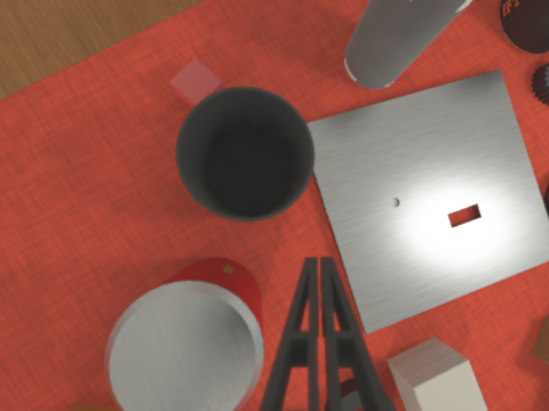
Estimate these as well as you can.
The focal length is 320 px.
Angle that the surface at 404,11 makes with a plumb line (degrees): 0
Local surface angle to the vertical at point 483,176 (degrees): 90
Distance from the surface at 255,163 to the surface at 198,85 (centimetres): 7
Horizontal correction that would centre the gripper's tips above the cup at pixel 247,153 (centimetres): 6
